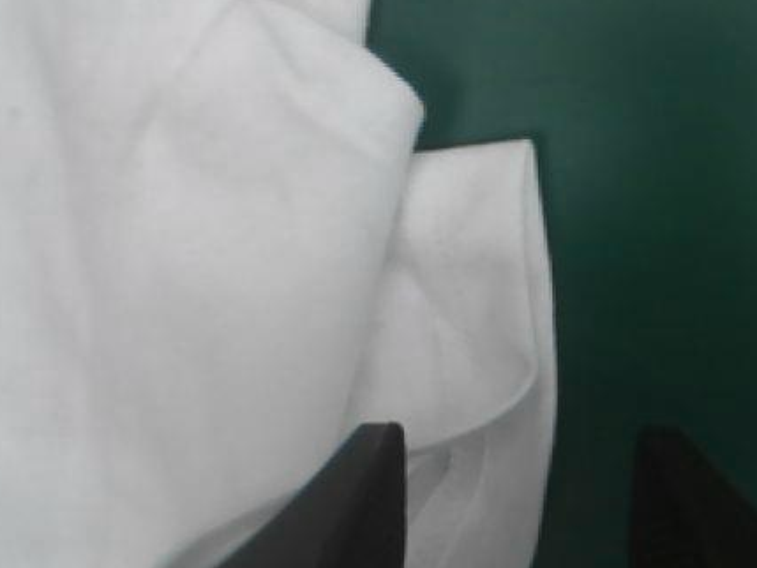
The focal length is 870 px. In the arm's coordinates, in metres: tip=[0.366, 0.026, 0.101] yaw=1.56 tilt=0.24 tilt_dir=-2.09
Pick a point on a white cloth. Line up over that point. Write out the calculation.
White cloth: pixel (189, 7)
Where the gripper would land: (551, 407)
Error right in the image ≈ -0.061 m
Error up in the image ≈ 0.064 m
Image right, in the arm's axes = (cos(yaw), sin(yaw)) = (cos(1.56), sin(1.56)) = (0.011, 1.000)
Image up, in the arm's axes = (-sin(yaw), cos(yaw)) = (-1.000, 0.011)
Move = error right × image right + error up × image up = -0.061 × (0.011, 1.000) + 0.064 × (-1.000, 0.011) = (-0.065, -0.060) m
Target = tip + move = (0.366, 0.026) + (-0.065, -0.060) = (0.301, -0.034) m
Length of the move = √((-0.065)² + (-0.060)²) = 0.088 m
Already lined up (within 0.02 m)? 0.088 ≥ 0.02, so no
